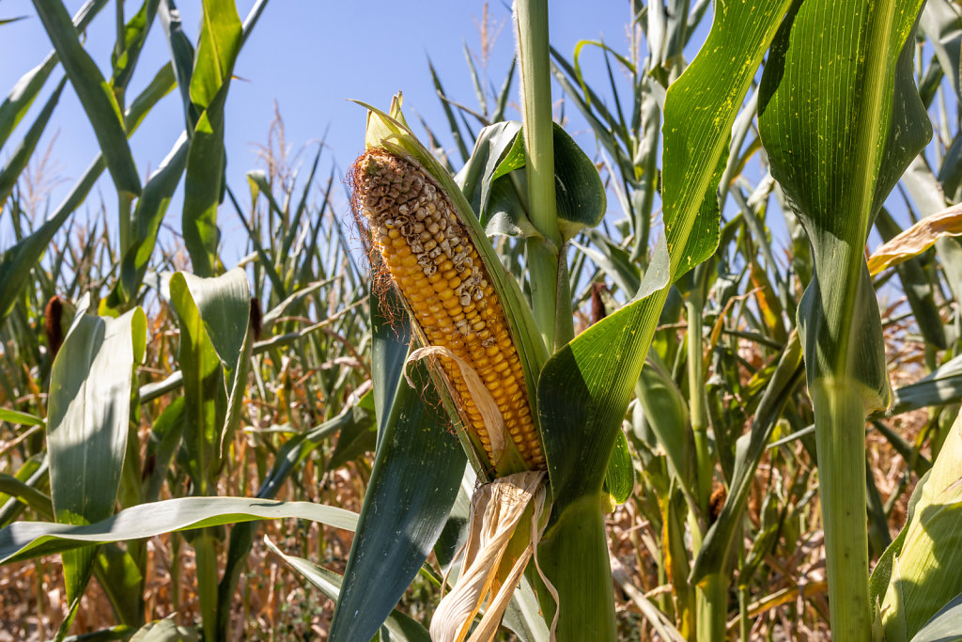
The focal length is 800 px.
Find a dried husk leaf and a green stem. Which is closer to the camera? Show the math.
Dried husk leaf: at (475, 394), depth ≈ 44.0 cm
Green stem: at (698, 396), depth ≈ 83.1 cm
Depths: 44.0 < 83.1
Answer: dried husk leaf
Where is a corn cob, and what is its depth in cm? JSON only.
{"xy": [445, 291], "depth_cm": 43.2}
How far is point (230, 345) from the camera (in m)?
0.65
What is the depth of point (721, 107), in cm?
41.4
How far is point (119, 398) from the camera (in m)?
0.64
